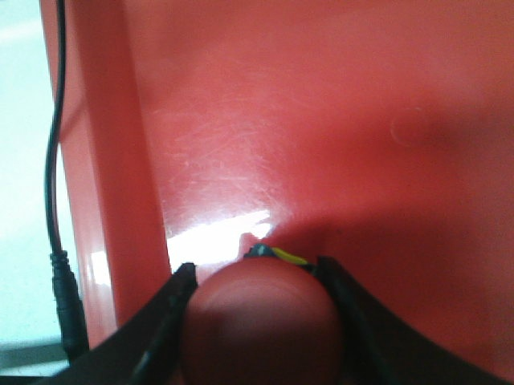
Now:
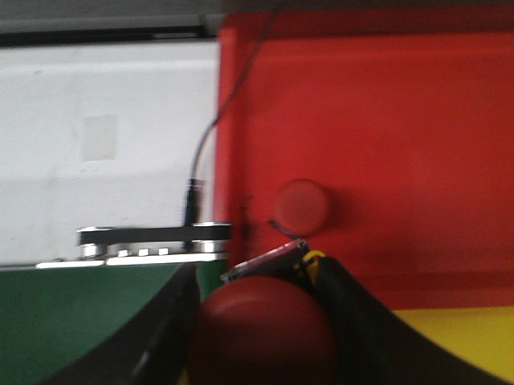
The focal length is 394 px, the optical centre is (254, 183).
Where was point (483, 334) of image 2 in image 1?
out of view
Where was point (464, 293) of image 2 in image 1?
out of view
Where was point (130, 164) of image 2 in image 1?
out of view
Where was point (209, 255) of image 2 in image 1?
out of view
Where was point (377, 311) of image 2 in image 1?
on the gripper
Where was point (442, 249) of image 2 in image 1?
out of view
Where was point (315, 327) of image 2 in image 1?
on the gripper
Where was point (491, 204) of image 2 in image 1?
out of view
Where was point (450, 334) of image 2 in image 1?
out of view
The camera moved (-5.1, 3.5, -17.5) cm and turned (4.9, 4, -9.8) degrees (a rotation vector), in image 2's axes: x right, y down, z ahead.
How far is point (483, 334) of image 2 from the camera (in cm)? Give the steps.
In image 1: out of view, so can't triangulate
Depth: about 31.3 cm
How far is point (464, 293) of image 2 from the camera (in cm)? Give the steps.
In image 1: out of view, so can't triangulate
Depth: about 30.0 cm
